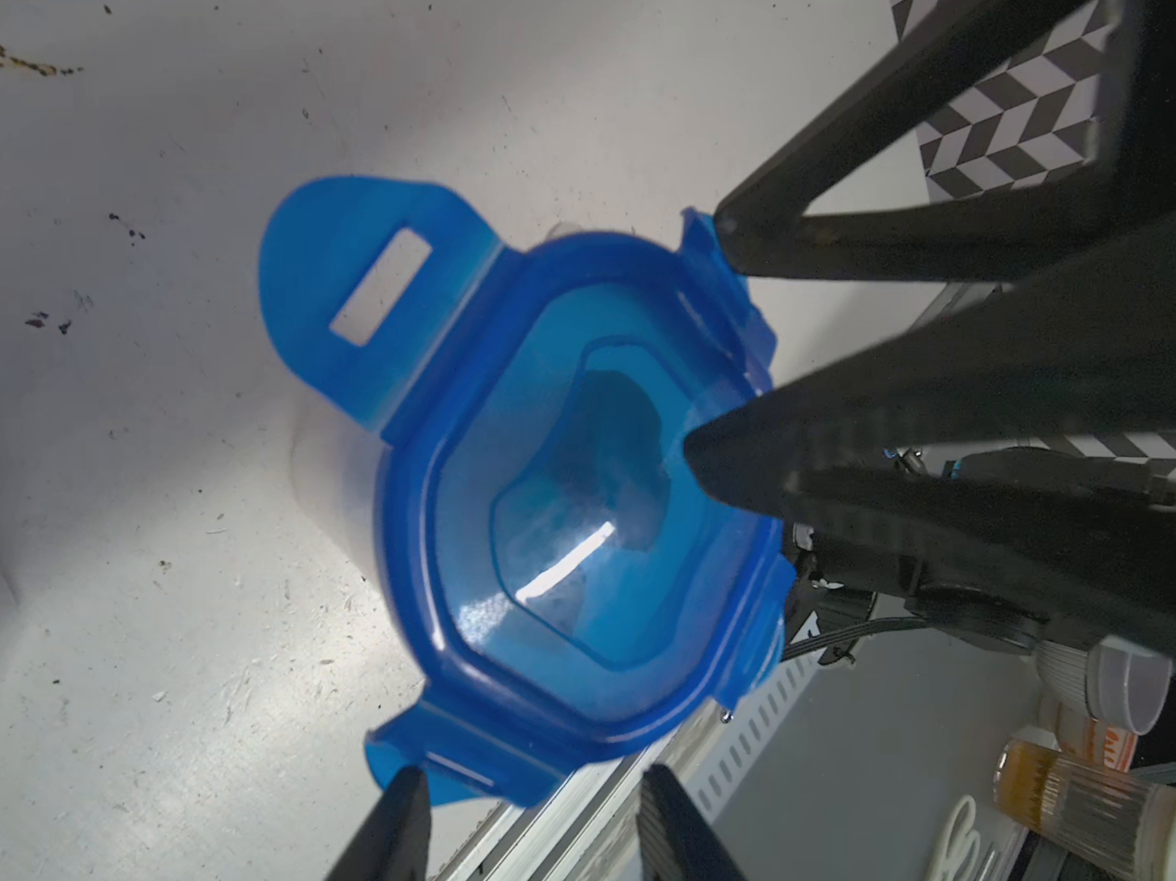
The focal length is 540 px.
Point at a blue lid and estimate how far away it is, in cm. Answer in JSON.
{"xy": [588, 594], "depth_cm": 10.2}
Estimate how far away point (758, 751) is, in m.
0.358
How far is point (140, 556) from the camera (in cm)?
18.1
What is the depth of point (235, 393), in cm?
19.2
